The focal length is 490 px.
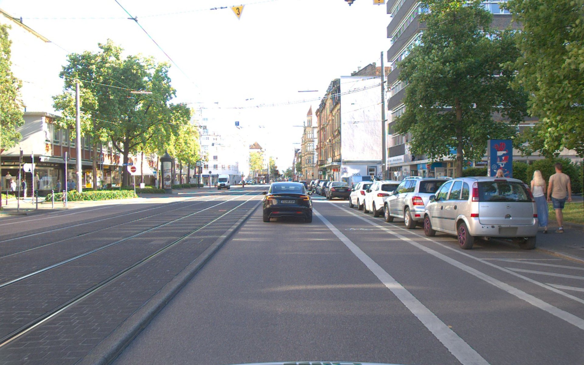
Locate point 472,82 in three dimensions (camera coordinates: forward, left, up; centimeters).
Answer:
(2530, -905, 475)

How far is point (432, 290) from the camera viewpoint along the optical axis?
23.4 feet

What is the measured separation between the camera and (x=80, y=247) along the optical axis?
11.5 metres

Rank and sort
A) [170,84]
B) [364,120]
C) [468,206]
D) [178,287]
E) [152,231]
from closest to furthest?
[178,287]
[468,206]
[152,231]
[170,84]
[364,120]

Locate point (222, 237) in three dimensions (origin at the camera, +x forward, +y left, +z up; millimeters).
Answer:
(12805, 1942, -1443)

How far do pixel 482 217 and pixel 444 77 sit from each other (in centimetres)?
1580

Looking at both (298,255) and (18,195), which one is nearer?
(298,255)

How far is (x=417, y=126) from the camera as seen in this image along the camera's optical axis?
26713 millimetres

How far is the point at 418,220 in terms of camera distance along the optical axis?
15521 mm

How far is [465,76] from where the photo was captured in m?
25.4

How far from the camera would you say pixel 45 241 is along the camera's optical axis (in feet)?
42.3

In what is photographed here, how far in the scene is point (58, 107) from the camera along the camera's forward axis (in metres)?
49.0

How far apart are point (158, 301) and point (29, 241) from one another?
9259 mm

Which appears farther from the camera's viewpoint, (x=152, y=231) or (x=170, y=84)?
(x=170, y=84)

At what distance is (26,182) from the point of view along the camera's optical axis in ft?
157

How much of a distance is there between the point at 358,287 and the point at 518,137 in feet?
60.3

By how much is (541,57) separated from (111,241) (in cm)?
1509

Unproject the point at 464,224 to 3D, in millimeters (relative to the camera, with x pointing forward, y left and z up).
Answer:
(11344, -3883, -976)

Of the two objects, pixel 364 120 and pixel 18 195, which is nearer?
pixel 18 195

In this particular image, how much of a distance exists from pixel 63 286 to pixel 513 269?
7455 millimetres

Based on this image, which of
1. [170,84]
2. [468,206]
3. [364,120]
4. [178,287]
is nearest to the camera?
[178,287]

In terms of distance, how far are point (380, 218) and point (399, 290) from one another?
12508 mm

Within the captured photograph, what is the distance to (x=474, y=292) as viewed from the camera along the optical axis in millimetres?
7012
